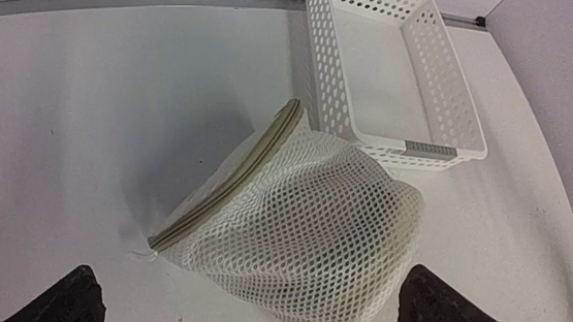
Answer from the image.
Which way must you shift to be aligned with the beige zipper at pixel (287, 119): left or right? right
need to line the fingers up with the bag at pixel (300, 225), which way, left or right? right
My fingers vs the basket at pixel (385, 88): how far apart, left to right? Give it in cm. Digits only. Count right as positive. +19.0
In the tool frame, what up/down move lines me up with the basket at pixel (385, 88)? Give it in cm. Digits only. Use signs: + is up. -9.0
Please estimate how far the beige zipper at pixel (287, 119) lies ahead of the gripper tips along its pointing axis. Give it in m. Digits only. 0.138
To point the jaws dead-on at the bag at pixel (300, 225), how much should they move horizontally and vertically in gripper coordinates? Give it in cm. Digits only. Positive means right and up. (+3.1, -7.4)
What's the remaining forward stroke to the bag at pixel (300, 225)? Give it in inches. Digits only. 4.2
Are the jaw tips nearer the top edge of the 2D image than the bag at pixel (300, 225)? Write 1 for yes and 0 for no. 0
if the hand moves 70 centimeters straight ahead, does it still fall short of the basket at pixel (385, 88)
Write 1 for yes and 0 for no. 0
